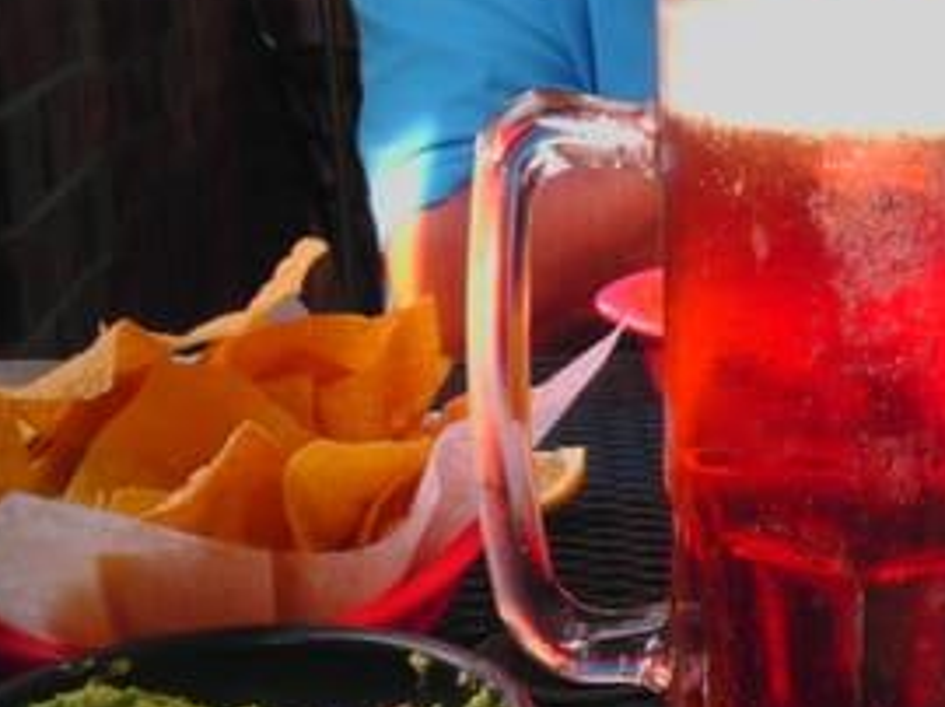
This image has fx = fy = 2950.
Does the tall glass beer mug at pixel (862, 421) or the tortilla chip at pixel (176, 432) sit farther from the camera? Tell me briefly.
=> It's the tortilla chip.
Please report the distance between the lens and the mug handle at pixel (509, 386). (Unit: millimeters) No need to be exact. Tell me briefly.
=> The depth is 649 millimetres.
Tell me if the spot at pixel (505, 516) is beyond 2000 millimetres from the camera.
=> No
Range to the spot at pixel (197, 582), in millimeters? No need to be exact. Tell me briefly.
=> 680 millimetres, roughly.
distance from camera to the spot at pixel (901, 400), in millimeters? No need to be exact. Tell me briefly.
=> Maybe 605 millimetres.
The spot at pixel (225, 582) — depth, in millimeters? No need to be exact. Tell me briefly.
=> Depth: 683 millimetres.
